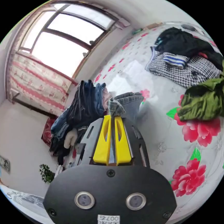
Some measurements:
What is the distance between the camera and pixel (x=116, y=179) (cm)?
3.7cm
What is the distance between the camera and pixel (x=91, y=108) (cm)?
42.6cm
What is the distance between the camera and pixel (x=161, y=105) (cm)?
24.3cm
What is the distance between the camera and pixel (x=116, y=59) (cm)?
84.2cm
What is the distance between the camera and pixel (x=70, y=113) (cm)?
50.8cm
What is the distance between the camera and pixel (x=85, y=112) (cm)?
37.5cm
